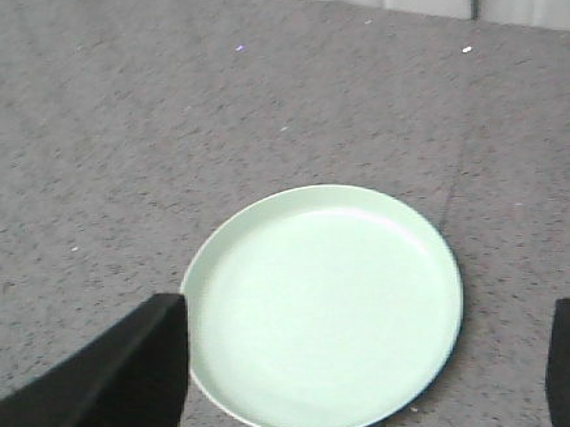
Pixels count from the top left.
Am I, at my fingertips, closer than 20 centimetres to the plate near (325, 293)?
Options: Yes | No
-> No
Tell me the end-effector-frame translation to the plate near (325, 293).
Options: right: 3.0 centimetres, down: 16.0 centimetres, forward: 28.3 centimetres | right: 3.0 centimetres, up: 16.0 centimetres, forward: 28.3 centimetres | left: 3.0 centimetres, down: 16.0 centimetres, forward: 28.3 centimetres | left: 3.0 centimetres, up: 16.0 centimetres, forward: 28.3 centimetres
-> left: 3.0 centimetres, down: 16.0 centimetres, forward: 28.3 centimetres
